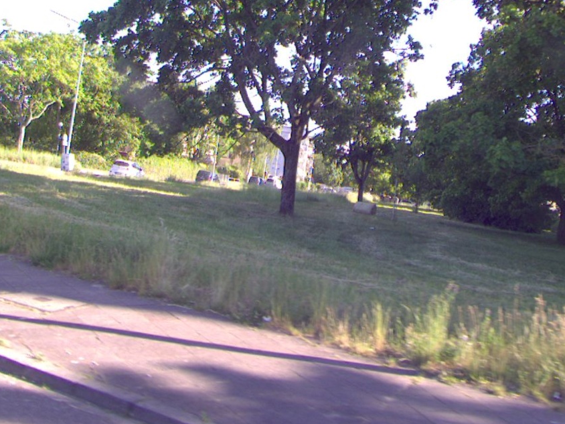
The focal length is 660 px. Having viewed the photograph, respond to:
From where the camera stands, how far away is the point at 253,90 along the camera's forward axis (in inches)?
1060

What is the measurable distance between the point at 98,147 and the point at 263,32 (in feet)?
167

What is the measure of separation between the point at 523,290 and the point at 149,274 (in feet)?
27.8

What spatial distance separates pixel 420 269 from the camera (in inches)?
568

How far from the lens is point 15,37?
66517mm

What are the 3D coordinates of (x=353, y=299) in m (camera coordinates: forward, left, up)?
(8.00, -0.86, -1.01)

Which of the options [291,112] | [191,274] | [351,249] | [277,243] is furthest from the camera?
[291,112]

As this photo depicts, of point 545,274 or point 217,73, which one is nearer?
point 545,274

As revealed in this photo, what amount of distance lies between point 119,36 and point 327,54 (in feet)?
27.8

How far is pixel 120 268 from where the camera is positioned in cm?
756

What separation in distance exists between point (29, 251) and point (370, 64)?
54.1ft

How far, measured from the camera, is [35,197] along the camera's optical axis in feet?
54.2

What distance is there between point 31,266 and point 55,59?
172 feet

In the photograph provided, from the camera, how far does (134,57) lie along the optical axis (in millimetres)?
23605

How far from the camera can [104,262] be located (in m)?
8.03

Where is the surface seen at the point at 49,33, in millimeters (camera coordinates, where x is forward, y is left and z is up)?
(58027, 20642, 15167)

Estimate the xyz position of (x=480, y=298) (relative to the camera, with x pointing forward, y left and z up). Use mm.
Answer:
(10931, -3262, -1361)

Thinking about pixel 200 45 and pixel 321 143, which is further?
pixel 321 143

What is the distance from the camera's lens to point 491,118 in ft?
60.1

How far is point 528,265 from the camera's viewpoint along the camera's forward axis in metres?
19.9

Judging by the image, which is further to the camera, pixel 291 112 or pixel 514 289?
pixel 291 112

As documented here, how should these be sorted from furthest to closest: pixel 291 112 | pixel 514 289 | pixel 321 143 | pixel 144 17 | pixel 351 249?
pixel 321 143
pixel 291 112
pixel 144 17
pixel 351 249
pixel 514 289

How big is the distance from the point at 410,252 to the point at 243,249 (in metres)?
7.57
